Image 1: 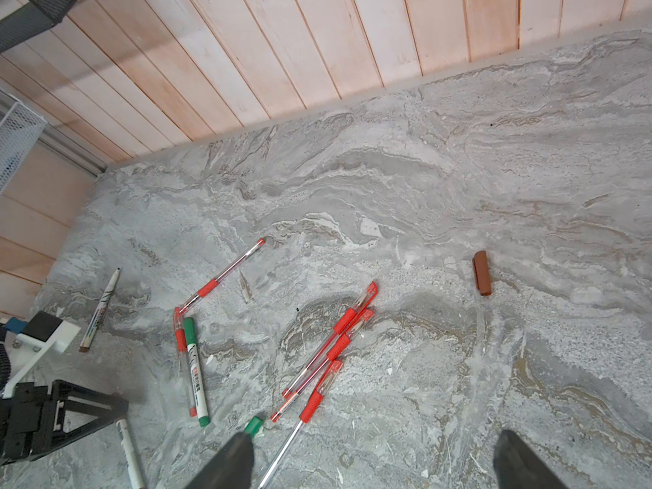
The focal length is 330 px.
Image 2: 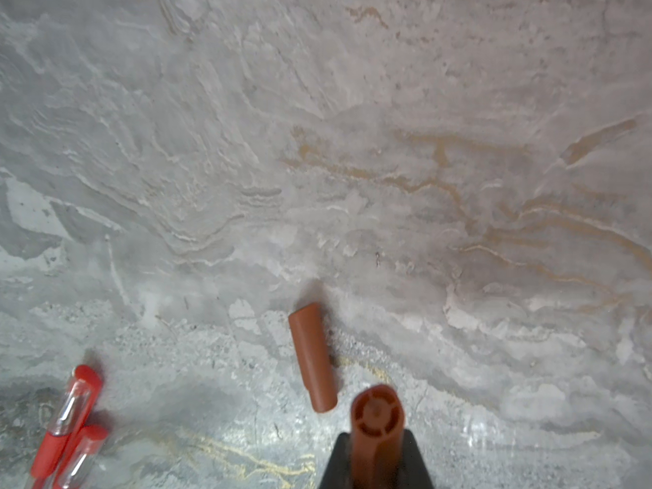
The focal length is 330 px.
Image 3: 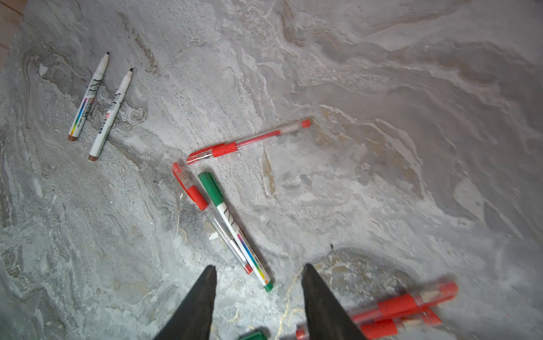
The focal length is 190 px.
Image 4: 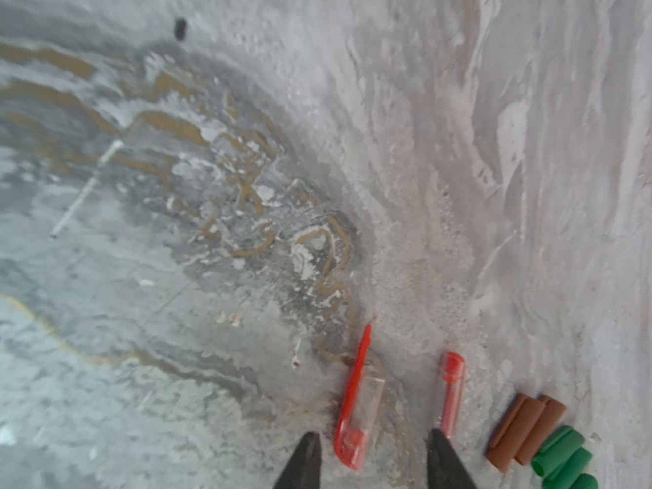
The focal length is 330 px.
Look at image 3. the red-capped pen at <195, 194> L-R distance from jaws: Left: 7 cm
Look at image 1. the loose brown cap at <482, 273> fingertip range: 26 cm
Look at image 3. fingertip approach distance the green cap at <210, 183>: 13 cm
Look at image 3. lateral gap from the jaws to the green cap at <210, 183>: Left: 5 cm
